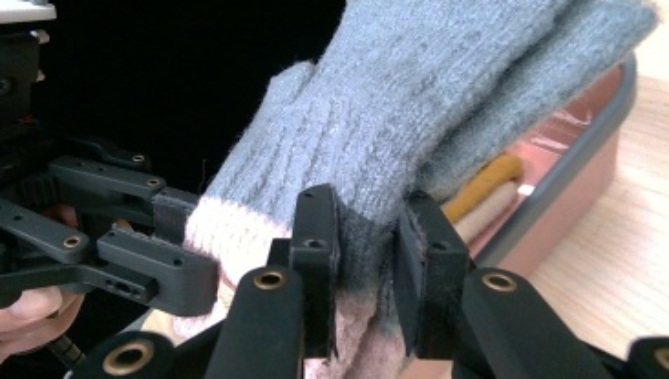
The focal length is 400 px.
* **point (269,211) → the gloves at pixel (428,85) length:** 2.4 inches
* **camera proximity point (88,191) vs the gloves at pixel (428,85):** the gloves at pixel (428,85)
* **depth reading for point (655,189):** 9.0 inches
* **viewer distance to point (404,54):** 4.2 inches
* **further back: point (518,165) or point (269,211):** point (518,165)
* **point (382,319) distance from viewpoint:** 3.7 inches
